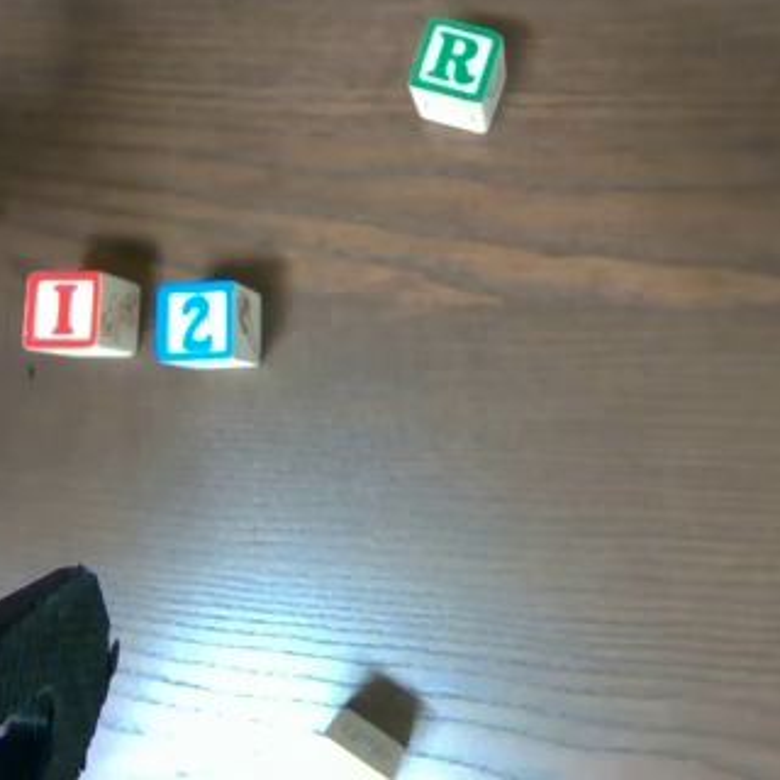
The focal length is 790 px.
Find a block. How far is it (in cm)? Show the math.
Pixel: (457, 71)
Edges: (447, 123), (471, 26)
Apparent size = √((471 − 447)² + (123 − 26)²) = 100 px
Physical size ≈ 3.7 cm
Distance from the camera = focal length × physical size ÷ apparent size = 790 × 3.7 ÷ 100 = 29.2 cm
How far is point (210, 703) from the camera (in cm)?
30.6
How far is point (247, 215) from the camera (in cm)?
32.8
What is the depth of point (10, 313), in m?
0.33
